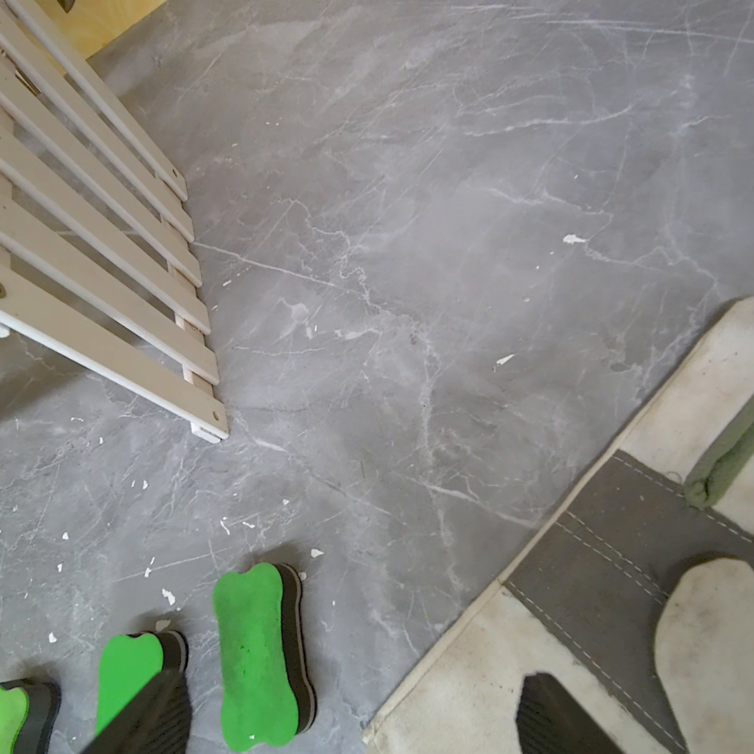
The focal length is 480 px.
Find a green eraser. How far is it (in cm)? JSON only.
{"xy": [256, 598], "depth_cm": 22.4}
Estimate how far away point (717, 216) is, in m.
0.22
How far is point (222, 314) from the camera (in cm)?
31.2
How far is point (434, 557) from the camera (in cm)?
22.2
